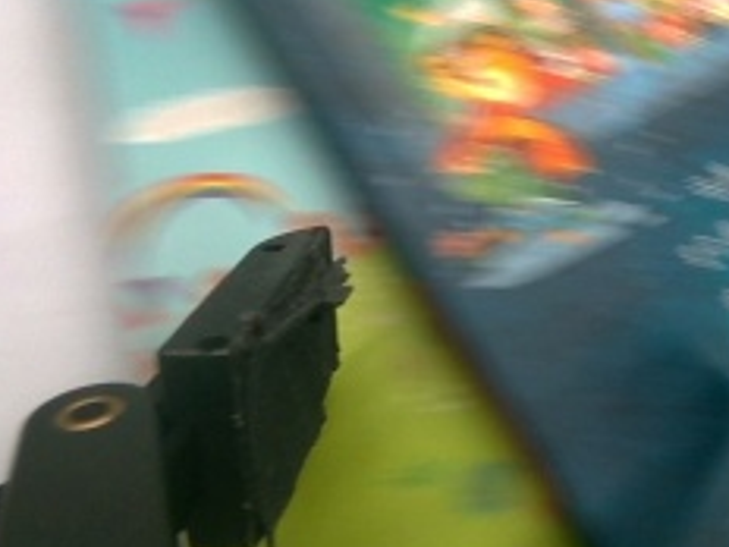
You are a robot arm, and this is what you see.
1. Need to know if pixel (545, 171) is further from the camera than pixel (432, 542). Answer yes or no.
yes
2. Depth of pixel (312, 303) from the viewer? Round it. Don't use digits.
nine centimetres
3. Between pixel (535, 284) and pixel (551, 111), which is further from where the shot was taken?
pixel (551, 111)
4. Pixel (350, 325) is how far from the camera? Round it. Don't use digits.
eleven centimetres
5. Where along the depth axis is pixel (652, 290), counting from the camera? Round it. Don't use digits.
thirteen centimetres
